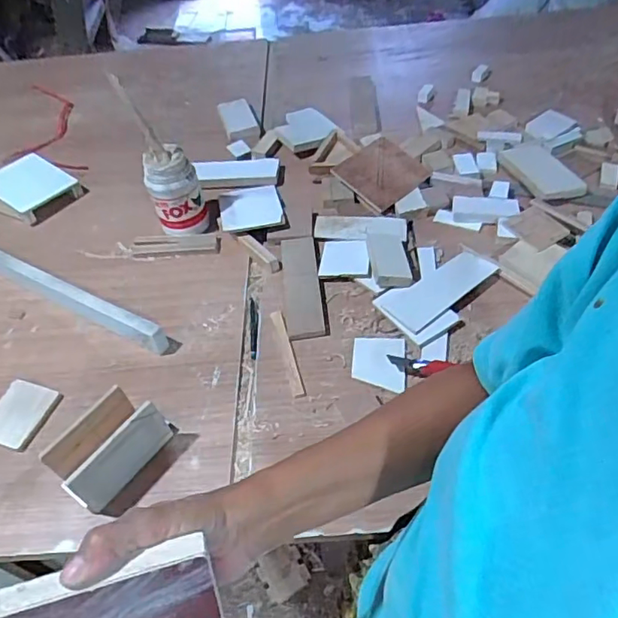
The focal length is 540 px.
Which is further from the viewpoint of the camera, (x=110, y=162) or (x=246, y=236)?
(x=110, y=162)

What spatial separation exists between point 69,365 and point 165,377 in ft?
0.472

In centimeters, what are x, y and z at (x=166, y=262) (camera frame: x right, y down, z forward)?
(-22.6, -7.4, 88.0)

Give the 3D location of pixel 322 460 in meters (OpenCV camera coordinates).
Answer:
(0.009, 0.102, 0.361)

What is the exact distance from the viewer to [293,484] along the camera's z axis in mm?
348

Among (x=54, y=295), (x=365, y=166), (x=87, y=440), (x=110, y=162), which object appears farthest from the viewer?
(x=110, y=162)

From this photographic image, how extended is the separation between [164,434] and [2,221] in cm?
58.2

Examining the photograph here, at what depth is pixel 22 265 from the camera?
2.791ft

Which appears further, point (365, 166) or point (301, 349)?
point (365, 166)

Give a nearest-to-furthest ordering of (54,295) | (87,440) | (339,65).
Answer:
1. (87,440)
2. (54,295)
3. (339,65)

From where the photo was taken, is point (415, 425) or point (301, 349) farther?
point (301, 349)

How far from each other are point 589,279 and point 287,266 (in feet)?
1.928

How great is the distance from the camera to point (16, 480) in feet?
2.156

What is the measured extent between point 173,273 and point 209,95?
1.981ft

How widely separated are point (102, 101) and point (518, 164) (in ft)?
2.883

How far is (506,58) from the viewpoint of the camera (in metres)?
1.177

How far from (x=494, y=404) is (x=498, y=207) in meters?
0.623

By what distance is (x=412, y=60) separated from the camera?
123.9 centimetres

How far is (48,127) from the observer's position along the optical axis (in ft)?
3.911

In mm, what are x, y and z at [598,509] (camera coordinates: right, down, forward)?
(125, 86, 226)

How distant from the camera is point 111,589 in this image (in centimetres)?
28.7

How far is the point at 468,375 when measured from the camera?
0.396 m

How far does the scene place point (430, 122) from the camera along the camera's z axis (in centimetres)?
104.9
